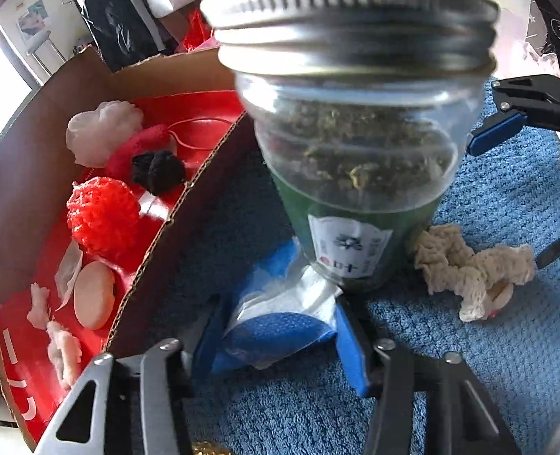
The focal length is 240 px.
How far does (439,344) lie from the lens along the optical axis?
0.318 feet

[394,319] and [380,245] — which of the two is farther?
[394,319]

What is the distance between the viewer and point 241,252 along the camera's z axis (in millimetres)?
144

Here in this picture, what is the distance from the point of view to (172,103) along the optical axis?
0.654 feet

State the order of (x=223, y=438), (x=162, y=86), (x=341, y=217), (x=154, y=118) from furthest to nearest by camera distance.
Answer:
(x=154, y=118) > (x=162, y=86) > (x=223, y=438) > (x=341, y=217)

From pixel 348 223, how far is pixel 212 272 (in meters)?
0.103

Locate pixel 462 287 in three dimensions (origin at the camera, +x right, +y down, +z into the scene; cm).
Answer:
(10.1, 3.2, 10.2)

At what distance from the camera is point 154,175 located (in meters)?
0.149

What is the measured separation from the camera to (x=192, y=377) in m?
0.061

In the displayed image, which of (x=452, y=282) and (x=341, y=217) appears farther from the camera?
(x=452, y=282)

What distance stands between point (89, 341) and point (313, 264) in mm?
191

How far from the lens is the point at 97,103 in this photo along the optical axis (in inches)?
8.29

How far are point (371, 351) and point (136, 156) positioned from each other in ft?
0.650

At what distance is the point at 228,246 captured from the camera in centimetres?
14.8

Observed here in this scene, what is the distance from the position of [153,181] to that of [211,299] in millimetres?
97

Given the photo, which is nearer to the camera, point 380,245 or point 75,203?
point 380,245

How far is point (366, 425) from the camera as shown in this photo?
0.087 metres

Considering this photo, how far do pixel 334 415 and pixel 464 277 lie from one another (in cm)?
10.2

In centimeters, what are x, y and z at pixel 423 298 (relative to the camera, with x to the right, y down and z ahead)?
(7.9, 3.8, 11.0)

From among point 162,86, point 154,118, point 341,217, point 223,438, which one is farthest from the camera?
point 154,118

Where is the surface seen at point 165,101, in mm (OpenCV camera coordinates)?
(-116, -131, 201)

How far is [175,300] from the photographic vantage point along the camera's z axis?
13.9cm

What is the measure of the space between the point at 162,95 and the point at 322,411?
285 millimetres
